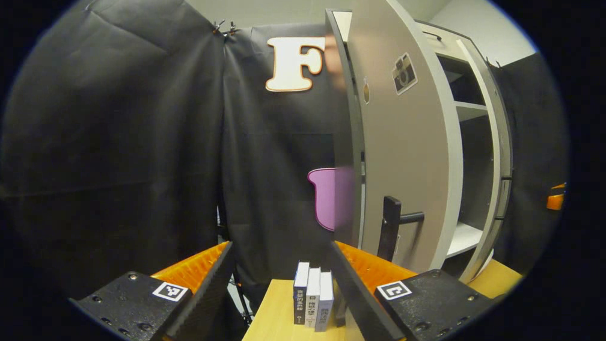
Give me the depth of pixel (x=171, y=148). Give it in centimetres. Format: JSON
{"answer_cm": 39.2}
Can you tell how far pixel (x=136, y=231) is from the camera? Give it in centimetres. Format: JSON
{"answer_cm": 26.3}
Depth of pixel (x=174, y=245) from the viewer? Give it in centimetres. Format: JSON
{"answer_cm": 37.3}
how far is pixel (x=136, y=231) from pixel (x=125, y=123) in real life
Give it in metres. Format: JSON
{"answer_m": 0.254}
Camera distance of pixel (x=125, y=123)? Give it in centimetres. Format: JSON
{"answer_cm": 24.5}
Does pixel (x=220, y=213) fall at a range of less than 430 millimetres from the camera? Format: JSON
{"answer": false}
